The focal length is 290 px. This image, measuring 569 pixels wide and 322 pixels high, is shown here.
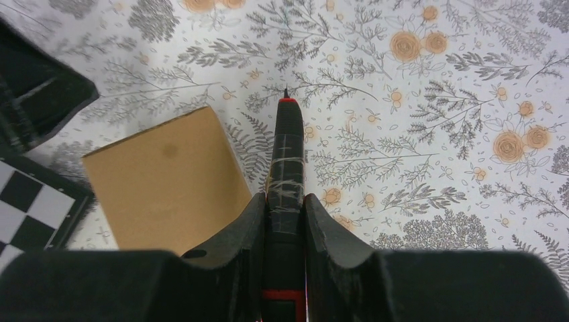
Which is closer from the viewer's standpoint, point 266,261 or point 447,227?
point 266,261

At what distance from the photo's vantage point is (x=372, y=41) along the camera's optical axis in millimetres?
361

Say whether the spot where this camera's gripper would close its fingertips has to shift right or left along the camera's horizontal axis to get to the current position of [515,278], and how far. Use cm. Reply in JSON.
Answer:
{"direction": "right", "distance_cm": 2.6}

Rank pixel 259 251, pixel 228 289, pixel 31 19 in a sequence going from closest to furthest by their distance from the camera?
pixel 228 289 < pixel 259 251 < pixel 31 19

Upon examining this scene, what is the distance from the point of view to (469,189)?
0.36m

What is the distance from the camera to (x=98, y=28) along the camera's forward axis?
0.34 meters

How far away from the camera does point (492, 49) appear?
1.214 ft

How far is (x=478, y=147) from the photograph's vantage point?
0.36 metres

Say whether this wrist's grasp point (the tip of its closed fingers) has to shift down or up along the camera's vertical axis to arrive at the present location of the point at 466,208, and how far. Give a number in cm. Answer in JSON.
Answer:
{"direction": "down", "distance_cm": 3.6}

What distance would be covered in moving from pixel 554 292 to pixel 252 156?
32.3 cm

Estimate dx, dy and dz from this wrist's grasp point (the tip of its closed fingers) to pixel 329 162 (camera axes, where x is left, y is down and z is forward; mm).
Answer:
(-52, -21, 201)

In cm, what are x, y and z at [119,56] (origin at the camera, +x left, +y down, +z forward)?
(20.0, -12.9, 34.3)

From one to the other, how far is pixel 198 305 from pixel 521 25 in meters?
0.50

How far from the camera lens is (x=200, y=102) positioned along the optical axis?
34.5cm

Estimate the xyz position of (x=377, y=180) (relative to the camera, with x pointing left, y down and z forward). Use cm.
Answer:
(-10.9, 1.9, 35.2)

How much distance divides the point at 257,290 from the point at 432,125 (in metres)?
0.33

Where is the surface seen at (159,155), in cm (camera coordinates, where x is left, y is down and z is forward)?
(10.7, -0.7, 24.1)

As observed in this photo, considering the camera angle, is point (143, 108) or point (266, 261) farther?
point (143, 108)

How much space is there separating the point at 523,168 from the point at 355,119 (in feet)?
0.73

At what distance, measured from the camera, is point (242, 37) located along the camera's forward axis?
1.156ft

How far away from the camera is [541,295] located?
0.03m

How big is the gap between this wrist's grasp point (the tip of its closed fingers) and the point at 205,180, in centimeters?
11.6

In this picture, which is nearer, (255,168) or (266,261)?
(266,261)

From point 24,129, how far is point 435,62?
0.40 metres

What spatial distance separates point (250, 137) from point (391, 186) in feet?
0.59

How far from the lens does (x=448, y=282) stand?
1.24 inches

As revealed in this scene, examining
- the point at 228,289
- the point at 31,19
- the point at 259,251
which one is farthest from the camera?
the point at 31,19
